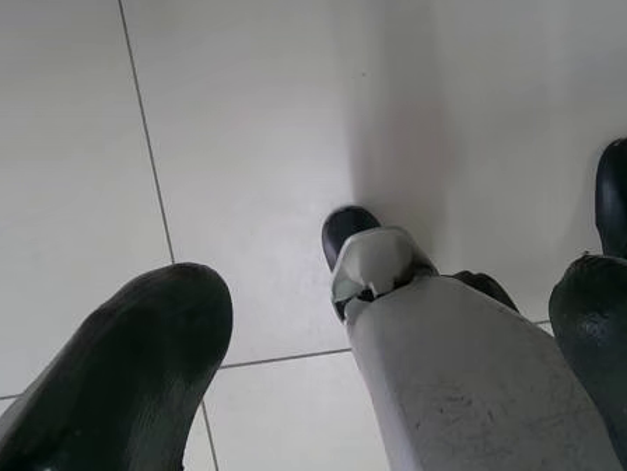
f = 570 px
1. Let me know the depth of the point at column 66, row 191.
610 millimeters.
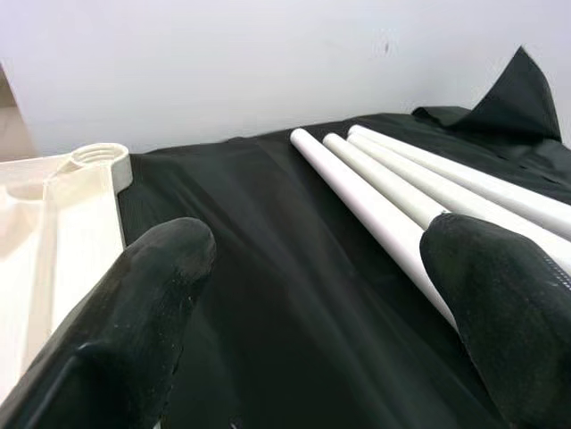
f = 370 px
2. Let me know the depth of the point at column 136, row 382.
60 millimeters.
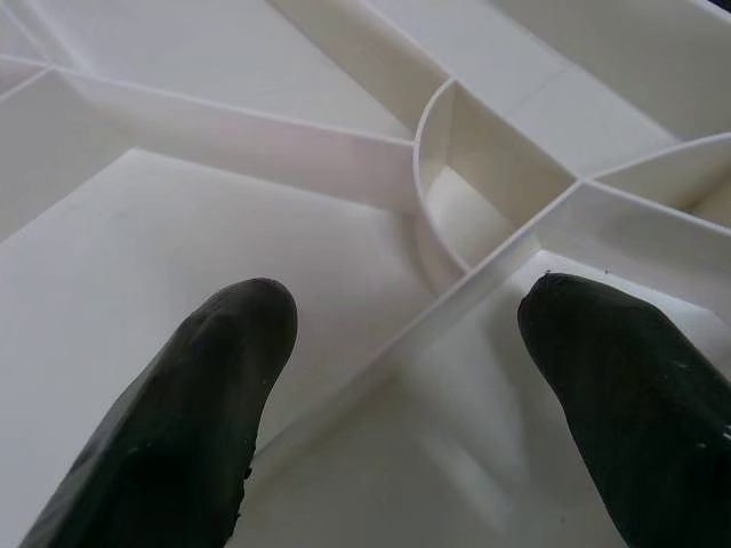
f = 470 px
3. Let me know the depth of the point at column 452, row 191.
142 millimeters.
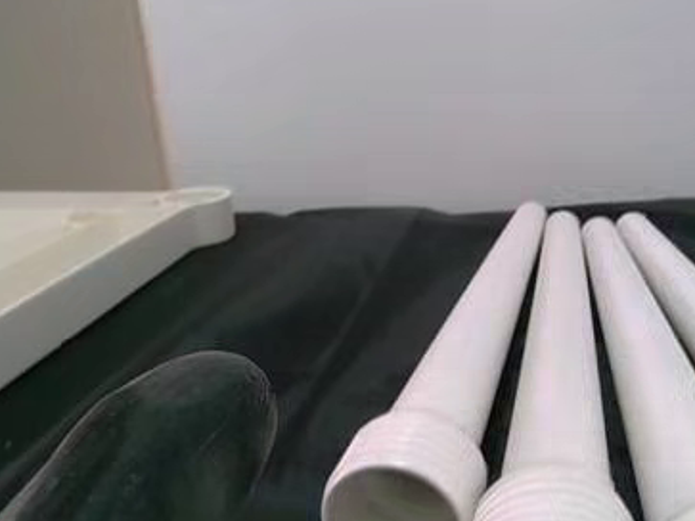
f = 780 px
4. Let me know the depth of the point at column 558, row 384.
282 millimeters.
